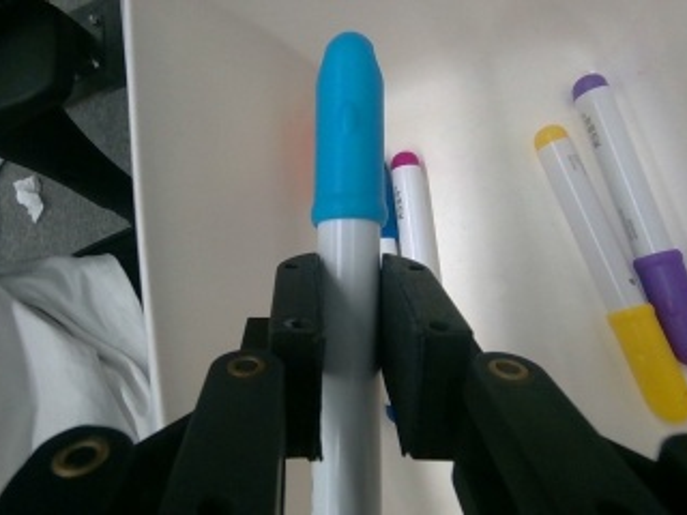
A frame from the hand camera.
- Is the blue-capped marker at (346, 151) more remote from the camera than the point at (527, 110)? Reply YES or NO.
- NO
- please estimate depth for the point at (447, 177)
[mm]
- 246 millimetres
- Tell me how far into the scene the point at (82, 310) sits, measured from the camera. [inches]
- 15.3 inches
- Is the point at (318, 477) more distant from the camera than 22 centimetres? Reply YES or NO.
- NO
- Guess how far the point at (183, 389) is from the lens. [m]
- 0.121 metres
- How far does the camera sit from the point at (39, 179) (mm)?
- 1227 millimetres
